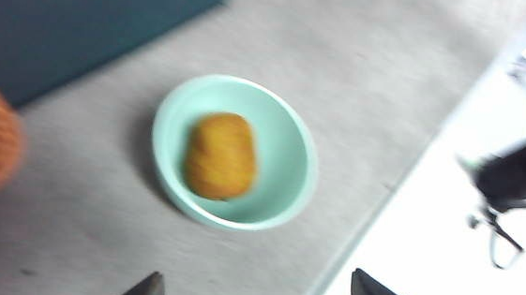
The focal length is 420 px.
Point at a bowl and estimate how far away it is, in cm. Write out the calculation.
Pixel: (282, 189)
Edge pixels: (153, 152), (314, 152)
Span in the image = 314 − 153 = 161 px
True span ≈ 12.5 cm
Depth = focal length × true span / span in the image = 420 × 12.5 / 161 = 32.6 cm
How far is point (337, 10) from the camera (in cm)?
49.6
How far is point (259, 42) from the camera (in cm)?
42.6
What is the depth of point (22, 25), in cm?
32.4
